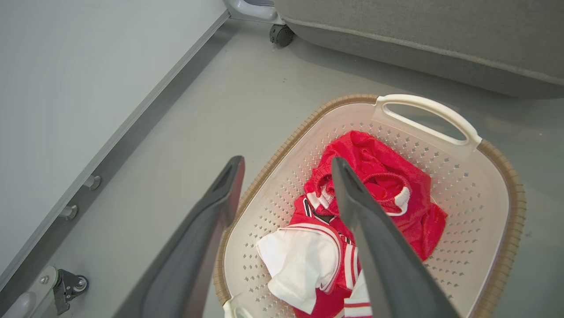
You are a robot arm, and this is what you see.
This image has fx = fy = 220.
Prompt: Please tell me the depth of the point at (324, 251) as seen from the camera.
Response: The camera is 10.3 in from the point at (324, 251).

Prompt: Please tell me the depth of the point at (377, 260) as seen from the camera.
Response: The camera is 2.5 in from the point at (377, 260).

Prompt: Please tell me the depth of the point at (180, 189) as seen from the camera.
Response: The camera is 18.5 in from the point at (180, 189).

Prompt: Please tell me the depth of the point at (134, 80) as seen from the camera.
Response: The camera is 18.9 in from the point at (134, 80).

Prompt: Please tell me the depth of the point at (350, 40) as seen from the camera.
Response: The camera is 15.7 in from the point at (350, 40).

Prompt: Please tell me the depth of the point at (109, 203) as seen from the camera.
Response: The camera is 19.9 in from the point at (109, 203).

